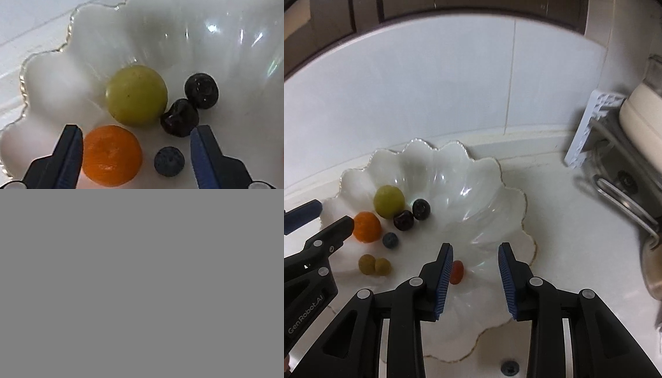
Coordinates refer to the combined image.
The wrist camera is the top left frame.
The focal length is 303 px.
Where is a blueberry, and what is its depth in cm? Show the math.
Location: (169, 161)
Edges: (157, 173), (180, 151)
Size in pixels = √((180 - 157)² + (173 - 151)²) = 32 px
Real size ≈ 2.3 cm
Depth = focal length × real size / size in pixels = 303 × 2.3 / 32 = 21.8 cm
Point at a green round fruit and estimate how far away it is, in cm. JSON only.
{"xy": [136, 96], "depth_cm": 22.0}
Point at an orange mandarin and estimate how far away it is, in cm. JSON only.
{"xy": [111, 156], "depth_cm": 19.8}
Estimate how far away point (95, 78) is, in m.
0.251
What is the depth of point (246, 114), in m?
0.240
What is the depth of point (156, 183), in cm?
21.3
